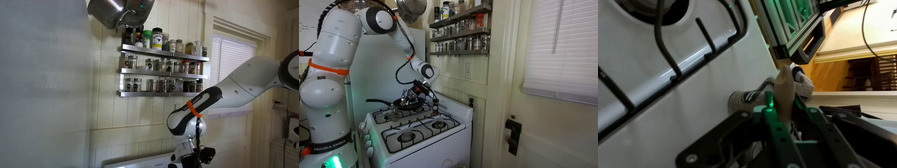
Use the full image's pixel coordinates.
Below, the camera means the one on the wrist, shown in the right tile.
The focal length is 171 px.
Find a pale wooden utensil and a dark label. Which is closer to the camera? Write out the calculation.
Pale wooden utensil: at (785, 86), depth ≈ 14.4 cm
Dark label: at (745, 100), depth ≈ 24.7 cm
Compare the depths: 14.4 < 24.7
Closer: pale wooden utensil
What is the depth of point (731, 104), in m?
0.269
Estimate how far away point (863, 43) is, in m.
2.187
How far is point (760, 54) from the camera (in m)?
0.335
